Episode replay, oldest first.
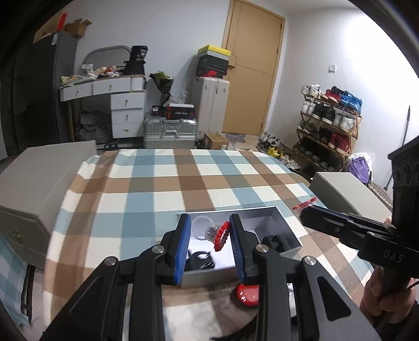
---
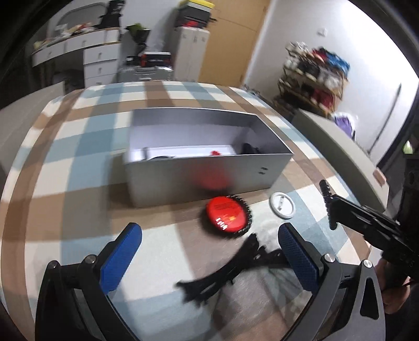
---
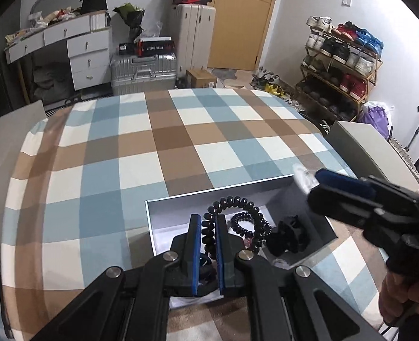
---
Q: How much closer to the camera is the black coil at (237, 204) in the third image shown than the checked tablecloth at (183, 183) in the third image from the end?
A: 0.259 m
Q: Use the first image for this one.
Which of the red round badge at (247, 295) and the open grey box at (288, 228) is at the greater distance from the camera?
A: The open grey box
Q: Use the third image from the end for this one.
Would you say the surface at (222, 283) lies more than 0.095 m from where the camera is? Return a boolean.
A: True
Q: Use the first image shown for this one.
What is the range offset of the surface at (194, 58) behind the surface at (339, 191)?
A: Approximately 1.166 m
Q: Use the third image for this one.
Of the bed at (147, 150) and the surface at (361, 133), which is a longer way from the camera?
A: The surface at (361, 133)
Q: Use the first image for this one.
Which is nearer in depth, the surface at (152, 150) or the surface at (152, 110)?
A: The surface at (152, 150)
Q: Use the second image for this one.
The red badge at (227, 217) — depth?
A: Approximately 0.157 m
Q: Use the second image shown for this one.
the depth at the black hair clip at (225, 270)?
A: Approximately 0.124 m
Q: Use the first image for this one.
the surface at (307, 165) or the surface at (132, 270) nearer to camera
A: The surface at (132, 270)
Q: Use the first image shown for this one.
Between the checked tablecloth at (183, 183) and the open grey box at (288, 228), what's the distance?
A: Approximately 0.265 m
